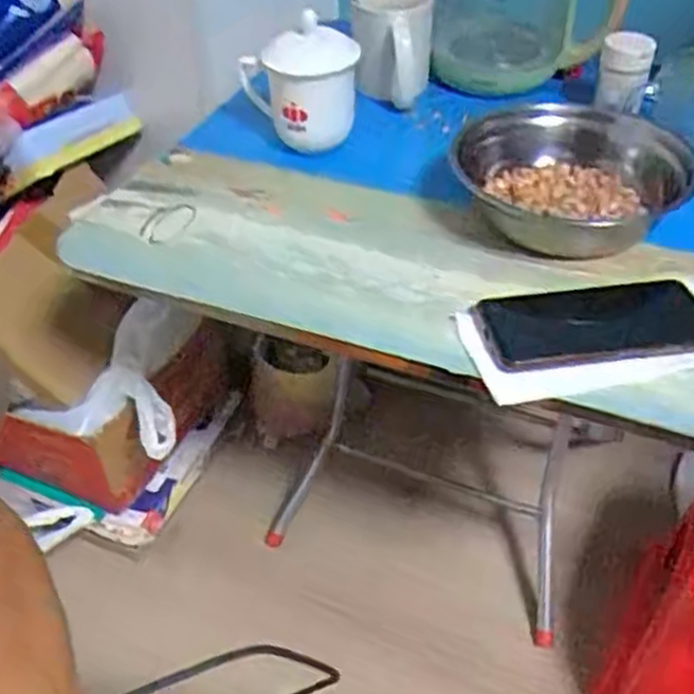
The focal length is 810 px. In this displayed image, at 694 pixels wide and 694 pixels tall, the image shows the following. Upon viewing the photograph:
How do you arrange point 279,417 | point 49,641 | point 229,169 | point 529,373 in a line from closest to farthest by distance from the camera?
point 49,641
point 529,373
point 229,169
point 279,417

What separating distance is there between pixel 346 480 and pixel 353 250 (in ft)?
1.374

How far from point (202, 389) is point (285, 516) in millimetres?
221

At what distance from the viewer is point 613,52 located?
781mm

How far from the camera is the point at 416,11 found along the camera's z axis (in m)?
0.761

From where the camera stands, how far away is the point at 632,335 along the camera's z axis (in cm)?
58.9

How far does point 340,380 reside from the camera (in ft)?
3.473

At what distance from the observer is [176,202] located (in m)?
0.721

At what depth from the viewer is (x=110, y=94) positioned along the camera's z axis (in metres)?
1.002

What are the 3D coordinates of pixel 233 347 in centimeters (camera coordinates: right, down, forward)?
(-15.3, 0.1, 108.5)

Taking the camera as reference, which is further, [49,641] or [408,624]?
[408,624]

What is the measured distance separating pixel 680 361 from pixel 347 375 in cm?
55.8

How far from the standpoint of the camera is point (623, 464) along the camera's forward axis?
111.6 centimetres

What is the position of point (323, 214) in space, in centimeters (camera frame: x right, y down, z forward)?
(-2.1, -11.7, 71.2)

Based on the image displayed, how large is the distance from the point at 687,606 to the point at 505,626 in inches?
7.85

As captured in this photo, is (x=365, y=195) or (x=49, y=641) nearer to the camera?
(x=49, y=641)

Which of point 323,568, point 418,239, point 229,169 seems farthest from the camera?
point 323,568

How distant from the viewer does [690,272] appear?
651 millimetres

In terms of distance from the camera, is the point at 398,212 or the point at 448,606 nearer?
the point at 398,212

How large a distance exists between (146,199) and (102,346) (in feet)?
0.768

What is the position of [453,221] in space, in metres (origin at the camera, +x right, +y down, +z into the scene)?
(0.091, -0.107, 0.691)

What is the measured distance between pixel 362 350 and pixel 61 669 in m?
0.319

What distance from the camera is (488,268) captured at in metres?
0.657
